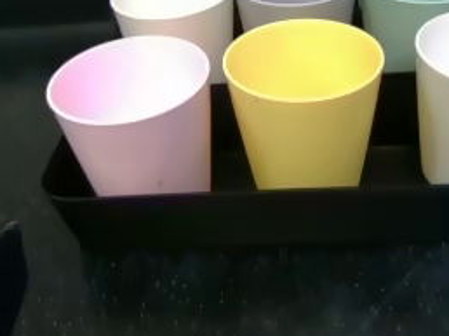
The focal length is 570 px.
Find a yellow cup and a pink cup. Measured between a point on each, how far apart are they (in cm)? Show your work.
Yellow cup: at (303, 63), depth ≈ 29.8 cm
Pink cup: at (129, 87), depth ≈ 28.7 cm
Offset in the image plane ≈ 9.0 cm
Depth offset = 29.8 − 28.7 = 1.1 cm
Distance = √(offset in the image plane² + depth offset²) = √(9.0² + 1.1²) = 9.1 cm
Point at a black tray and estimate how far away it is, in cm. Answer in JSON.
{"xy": [401, 209], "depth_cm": 26.2}
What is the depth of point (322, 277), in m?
0.27
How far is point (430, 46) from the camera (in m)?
0.27
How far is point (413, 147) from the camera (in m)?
0.33
